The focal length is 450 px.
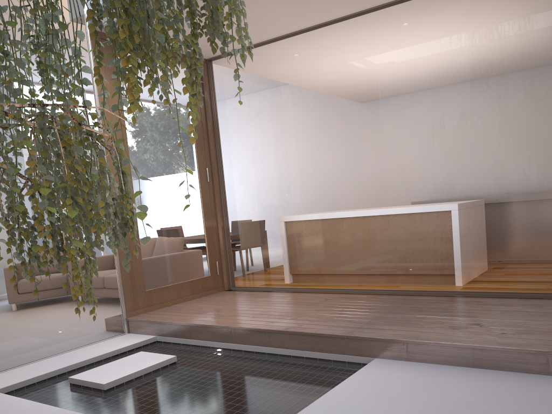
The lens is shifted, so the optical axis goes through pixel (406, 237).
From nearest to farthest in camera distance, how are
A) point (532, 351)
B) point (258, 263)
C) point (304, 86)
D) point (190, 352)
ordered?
point (532, 351) → point (190, 352) → point (304, 86) → point (258, 263)

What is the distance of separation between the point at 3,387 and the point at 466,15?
159 inches

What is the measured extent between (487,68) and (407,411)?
2.56 metres

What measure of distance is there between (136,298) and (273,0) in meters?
2.80

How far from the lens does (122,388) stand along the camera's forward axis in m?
2.84

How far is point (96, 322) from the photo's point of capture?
377 centimetres

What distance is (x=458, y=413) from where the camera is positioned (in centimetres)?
204

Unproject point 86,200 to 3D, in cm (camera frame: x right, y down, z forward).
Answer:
(-107, -12, 153)

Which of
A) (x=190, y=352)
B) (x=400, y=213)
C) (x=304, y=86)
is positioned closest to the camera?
(x=190, y=352)

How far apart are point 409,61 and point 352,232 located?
61.1 inches

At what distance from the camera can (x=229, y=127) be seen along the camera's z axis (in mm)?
4725

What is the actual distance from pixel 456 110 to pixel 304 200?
171 cm

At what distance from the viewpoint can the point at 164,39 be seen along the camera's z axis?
3.91 feet

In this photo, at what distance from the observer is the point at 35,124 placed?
4.68ft

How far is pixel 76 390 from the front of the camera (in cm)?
288

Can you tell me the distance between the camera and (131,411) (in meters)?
2.50

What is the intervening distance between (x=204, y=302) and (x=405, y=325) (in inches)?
93.6

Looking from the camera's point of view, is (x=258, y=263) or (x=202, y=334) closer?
(x=202, y=334)

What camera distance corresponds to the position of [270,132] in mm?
4484

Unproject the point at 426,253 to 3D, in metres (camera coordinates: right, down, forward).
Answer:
(0.19, 0.14, 3.86)

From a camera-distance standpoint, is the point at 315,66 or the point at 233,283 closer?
the point at 315,66

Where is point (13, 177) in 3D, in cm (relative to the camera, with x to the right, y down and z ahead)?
(-103, -16, 119)

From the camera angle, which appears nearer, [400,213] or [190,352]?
[190,352]
